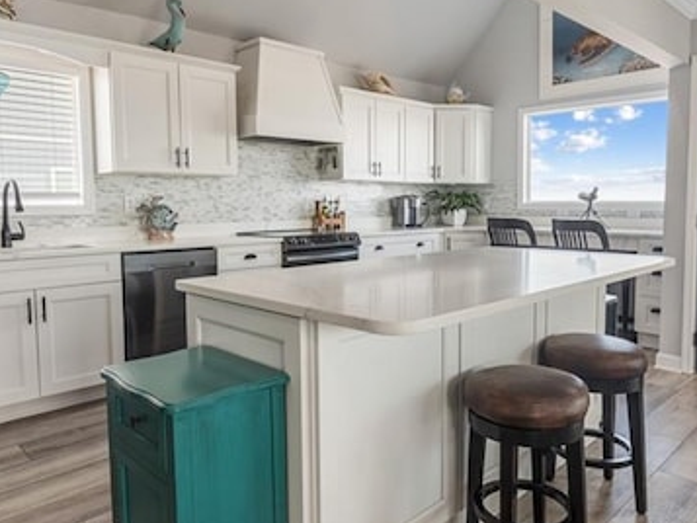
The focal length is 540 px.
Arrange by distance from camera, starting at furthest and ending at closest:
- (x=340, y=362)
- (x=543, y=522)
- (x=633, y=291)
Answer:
(x=633, y=291) > (x=543, y=522) > (x=340, y=362)

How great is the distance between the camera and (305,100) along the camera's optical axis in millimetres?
4514

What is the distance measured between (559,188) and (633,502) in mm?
3884

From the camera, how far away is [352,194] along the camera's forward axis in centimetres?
563

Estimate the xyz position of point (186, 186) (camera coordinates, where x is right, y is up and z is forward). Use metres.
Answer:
(-1.27, 0.60, 4.25)

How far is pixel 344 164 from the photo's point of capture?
508 centimetres

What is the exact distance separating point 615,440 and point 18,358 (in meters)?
3.03

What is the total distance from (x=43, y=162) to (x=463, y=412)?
3171 millimetres

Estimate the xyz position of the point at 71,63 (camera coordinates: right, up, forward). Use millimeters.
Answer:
(-1822, 1311, 3526)

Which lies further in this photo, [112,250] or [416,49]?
[416,49]

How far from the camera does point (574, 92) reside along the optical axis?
5.22m

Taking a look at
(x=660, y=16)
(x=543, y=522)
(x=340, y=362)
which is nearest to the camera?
(x=340, y=362)

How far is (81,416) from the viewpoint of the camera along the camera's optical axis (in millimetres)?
3195

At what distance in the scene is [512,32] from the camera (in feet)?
18.6

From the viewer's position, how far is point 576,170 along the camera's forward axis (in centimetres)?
538

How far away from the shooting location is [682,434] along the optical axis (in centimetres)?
285

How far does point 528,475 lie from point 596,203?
359 centimetres

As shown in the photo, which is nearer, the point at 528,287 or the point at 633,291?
the point at 528,287

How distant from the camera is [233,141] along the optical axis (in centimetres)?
422

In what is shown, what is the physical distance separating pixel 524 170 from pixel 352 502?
487cm

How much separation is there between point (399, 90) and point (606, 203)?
248cm

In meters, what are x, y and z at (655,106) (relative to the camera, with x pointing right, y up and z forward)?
(2.79, 1.42, 4.84)

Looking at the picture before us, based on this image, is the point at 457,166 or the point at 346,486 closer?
the point at 346,486
